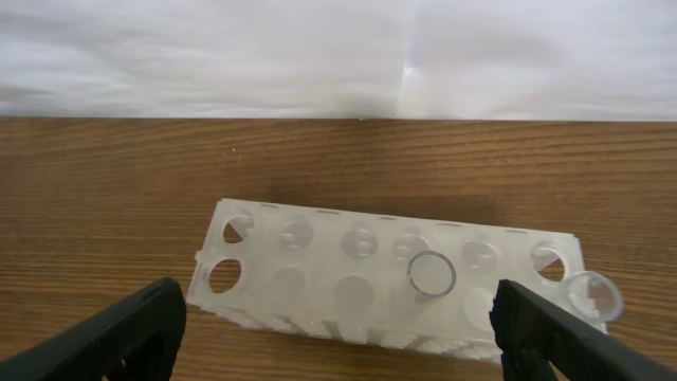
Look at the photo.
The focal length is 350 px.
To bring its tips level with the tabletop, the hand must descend 15 cm.
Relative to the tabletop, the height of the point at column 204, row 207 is 0 cm.
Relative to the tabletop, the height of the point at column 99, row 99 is 2 cm.
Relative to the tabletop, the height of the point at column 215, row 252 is 9 cm.
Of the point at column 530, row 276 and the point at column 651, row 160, the point at column 530, row 276 is higher.
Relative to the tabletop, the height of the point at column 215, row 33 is 9 cm.
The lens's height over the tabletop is 25 cm.
